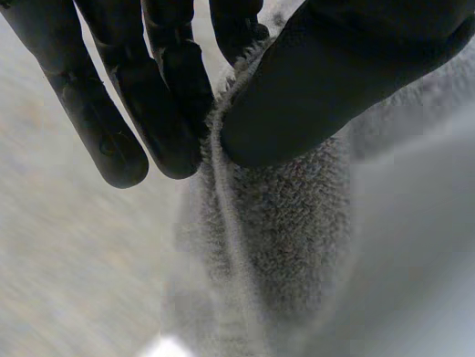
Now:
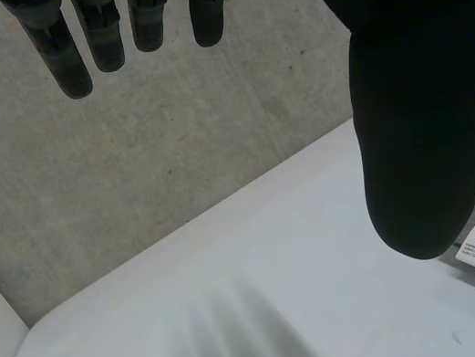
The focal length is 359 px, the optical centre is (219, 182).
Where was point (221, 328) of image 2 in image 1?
out of view
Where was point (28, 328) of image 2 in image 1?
out of view
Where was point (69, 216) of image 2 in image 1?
[82, 307]
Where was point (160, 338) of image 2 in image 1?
out of view
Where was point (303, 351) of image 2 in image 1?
out of view
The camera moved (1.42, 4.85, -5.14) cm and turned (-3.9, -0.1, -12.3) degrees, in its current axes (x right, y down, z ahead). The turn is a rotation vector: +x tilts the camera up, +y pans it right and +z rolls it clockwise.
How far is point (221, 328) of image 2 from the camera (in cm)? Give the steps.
Match in image 1: out of view, so can't triangulate
Depth by eye: about 32.4 cm
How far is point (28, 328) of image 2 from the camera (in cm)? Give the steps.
Match in image 1: out of view, so can't triangulate
Depth by eye: about 62.5 cm
